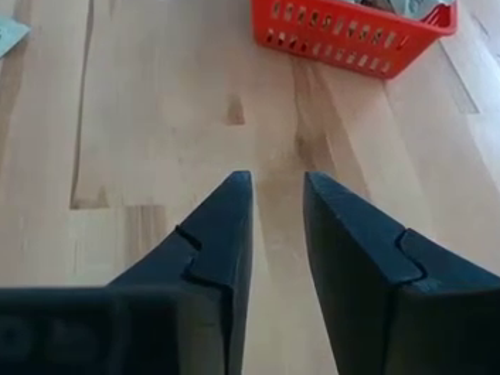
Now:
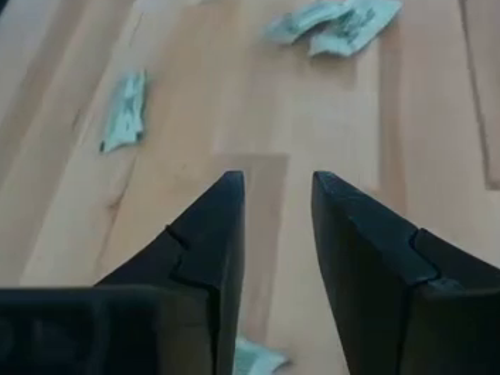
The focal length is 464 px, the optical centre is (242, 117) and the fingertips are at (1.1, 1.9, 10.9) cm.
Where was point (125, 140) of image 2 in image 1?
out of view
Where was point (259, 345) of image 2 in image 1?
out of view
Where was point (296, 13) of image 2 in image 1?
out of view
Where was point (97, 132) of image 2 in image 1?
out of view
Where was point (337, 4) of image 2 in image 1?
out of view
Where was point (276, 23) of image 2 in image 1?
out of view
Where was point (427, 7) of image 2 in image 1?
[56, 34]
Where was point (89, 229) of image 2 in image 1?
out of view
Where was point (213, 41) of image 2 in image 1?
out of view
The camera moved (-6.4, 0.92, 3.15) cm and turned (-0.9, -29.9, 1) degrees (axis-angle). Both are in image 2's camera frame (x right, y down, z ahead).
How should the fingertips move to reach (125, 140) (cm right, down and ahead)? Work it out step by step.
In image 1: out of view, so can't triangulate
Estimated depth ≈ 26.0 cm
Right of the camera = (x − centre x) × depth / focal length = (125 − 242) × 26.0 / 464 = -6.6 cm
Down from the camera = (y − centre y) × depth / focal length = (140 − 117) × 26.0 / 464 = 1.3 cm
Offset = (right, down, depth) − fingertips = (-6.6, 1.3, 26.0) − (1.1, 1.9, 10.9) = (-7.7, -0.6, 15.1) cm
Between the fingers? no
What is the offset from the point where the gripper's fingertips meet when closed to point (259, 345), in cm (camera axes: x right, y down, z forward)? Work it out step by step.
In image 1: out of view, so can't triangulate
Estimated depth ≈ 18.2 cm
Right of the camera = (x − centre x) × depth / focal length = (259 − 242) × 18.2 / 464 = 0.7 cm
Down from the camera = (y − centre y) × depth / focal length = (345 − 117) × 18.2 / 464 = 8.9 cm
Offset = (right, down, depth) − fingertips = (0.7, 8.9, 18.2) − (1.1, 1.9, 10.9) = (-0.4, 7.0, 7.3) cm
Between the fingers? no
